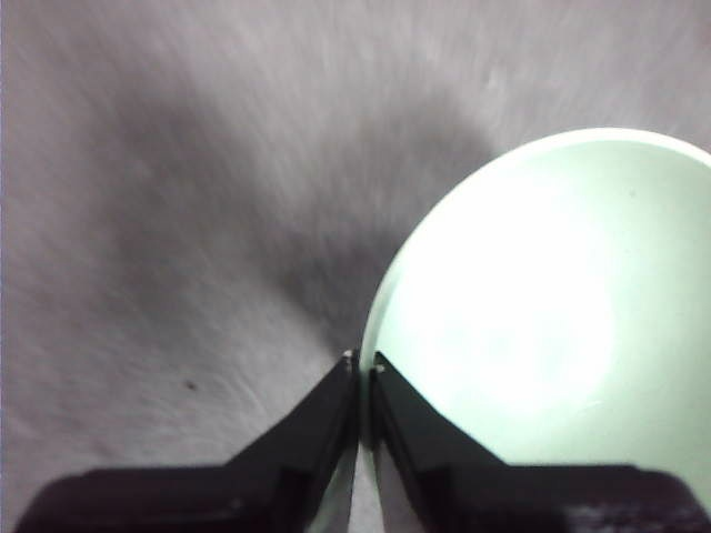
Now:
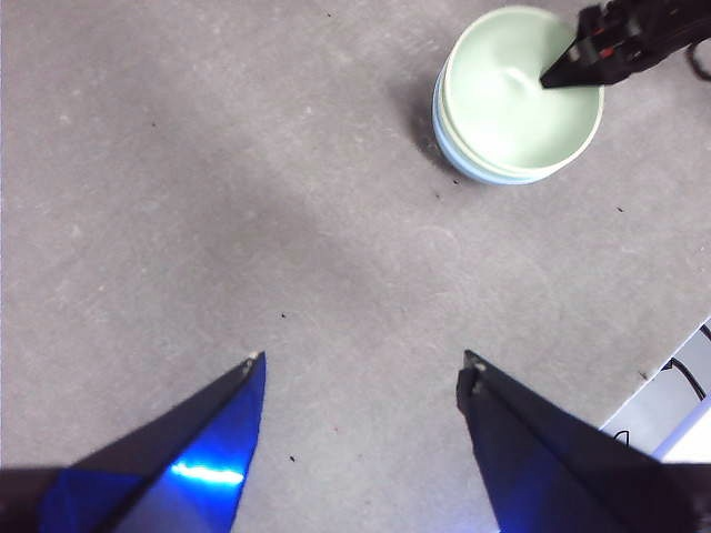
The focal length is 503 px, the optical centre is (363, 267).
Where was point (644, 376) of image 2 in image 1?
out of view
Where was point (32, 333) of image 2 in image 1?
out of view
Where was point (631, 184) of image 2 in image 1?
out of view
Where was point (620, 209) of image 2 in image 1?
out of view
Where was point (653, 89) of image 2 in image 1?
out of view
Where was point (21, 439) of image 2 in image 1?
out of view
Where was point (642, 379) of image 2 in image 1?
out of view
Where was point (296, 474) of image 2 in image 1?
on the gripper
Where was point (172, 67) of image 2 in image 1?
out of view
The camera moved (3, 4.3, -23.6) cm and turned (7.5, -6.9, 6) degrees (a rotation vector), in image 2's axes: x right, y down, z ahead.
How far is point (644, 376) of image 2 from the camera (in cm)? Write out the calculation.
Same point in image 1: out of view, so can't triangulate
Depth ≈ 46.1 cm
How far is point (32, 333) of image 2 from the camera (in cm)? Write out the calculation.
Same point in image 1: out of view, so can't triangulate
Depth ≈ 44.8 cm
